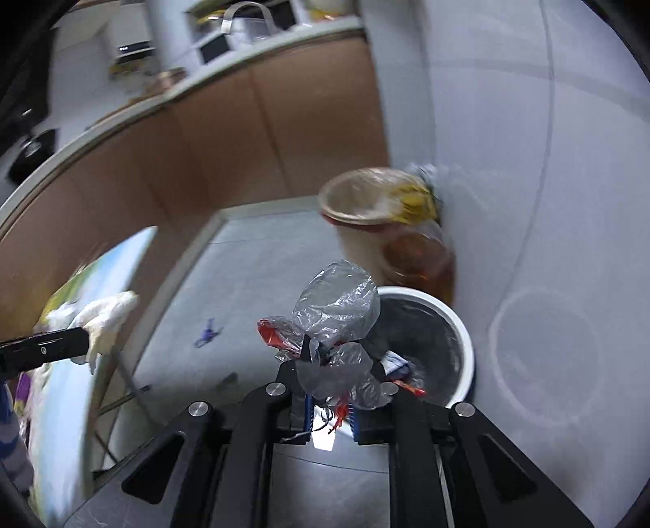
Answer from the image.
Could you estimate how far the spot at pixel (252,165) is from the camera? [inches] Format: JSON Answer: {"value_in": 39.5}
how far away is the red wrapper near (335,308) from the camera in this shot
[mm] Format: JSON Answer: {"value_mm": 121}
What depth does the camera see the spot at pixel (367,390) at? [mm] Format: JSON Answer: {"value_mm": 78}
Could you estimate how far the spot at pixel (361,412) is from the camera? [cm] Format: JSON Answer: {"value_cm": 7.2}
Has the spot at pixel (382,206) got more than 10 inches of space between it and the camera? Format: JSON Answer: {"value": true}
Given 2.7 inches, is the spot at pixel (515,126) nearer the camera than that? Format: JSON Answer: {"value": false}
